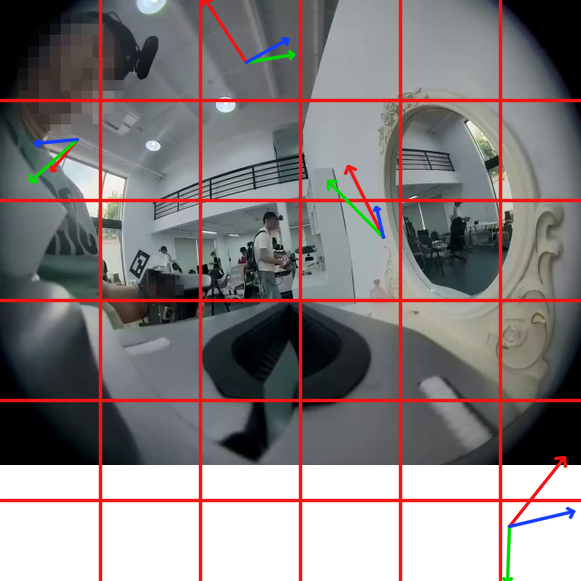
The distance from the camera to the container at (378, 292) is 0.56 m.
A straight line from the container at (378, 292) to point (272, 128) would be 4.92 m long.
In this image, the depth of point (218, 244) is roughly 6.34 m.
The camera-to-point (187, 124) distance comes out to 3.52 m.
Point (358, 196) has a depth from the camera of 0.85 m.
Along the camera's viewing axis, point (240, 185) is 3.79 m out.
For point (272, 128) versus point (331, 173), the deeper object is point (272, 128).
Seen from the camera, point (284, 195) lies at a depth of 3.47 m.
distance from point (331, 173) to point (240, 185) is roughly 3.23 m
